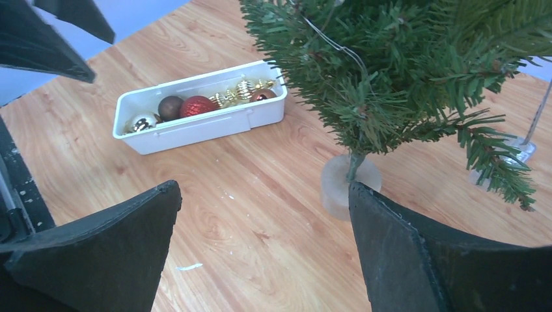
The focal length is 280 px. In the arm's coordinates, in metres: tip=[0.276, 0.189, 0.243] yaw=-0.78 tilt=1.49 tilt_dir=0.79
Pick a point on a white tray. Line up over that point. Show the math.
White tray: at (230, 120)
Spot straight below the gripper: (287, 277)
Error right in the image ≈ -0.079 m
Error up in the image ≈ 0.222 m
Image right, in the arm's axes = (cos(yaw), sin(yaw)) = (cos(-0.78), sin(-0.78)) = (0.711, -0.703)
Image up, in the arm's axes = (-sin(yaw), cos(yaw)) = (0.703, 0.711)
Move = error right × image right + error up × image up = -0.079 × (0.711, -0.703) + 0.222 × (0.703, 0.711) = (0.100, 0.213) m
Target = tip + move = (0.276, 0.189) + (0.100, 0.213) = (0.376, 0.402) m
Length of the move = √(0.100² + 0.213²) = 0.235 m
Lined up before the move (within 0.02 m)? 0.235 ≥ 0.02, so no
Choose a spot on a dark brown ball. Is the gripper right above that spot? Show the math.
Dark brown ball: at (171, 103)
Spot straight below the gripper: (287, 277)
Error right in the image ≈ -0.182 m
Error up in the image ≈ 0.263 m
Image right, in the arm's axes = (cos(yaw), sin(yaw)) = (cos(-0.78), sin(-0.78)) = (0.711, -0.703)
Image up, in the arm's axes = (-sin(yaw), cos(yaw)) = (0.703, 0.711)
Move = error right × image right + error up × image up = -0.182 × (0.711, -0.703) + 0.263 × (0.703, 0.711) = (0.055, 0.315) m
Target = tip + move = (0.276, 0.189) + (0.055, 0.315) = (0.331, 0.504) m
Length of the move = √(0.055² + 0.315²) = 0.320 m
Lined up (within 0.02 m)? 0.320 ≥ 0.02, so no
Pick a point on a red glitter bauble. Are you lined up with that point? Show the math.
Red glitter bauble: at (198, 105)
Spot straight below the gripper: (287, 277)
Error right in the image ≈ -0.130 m
Error up in the image ≈ 0.245 m
Image right, in the arm's axes = (cos(yaw), sin(yaw)) = (cos(-0.78), sin(-0.78)) = (0.711, -0.703)
Image up, in the arm's axes = (-sin(yaw), cos(yaw)) = (0.703, 0.711)
Move = error right × image right + error up × image up = -0.130 × (0.711, -0.703) + 0.245 × (0.703, 0.711) = (0.080, 0.266) m
Target = tip + move = (0.276, 0.189) + (0.080, 0.266) = (0.356, 0.455) m
Length of the move = √(0.080² + 0.266²) = 0.278 m
Lined up (within 0.02 m)? 0.278 ≥ 0.02, so no
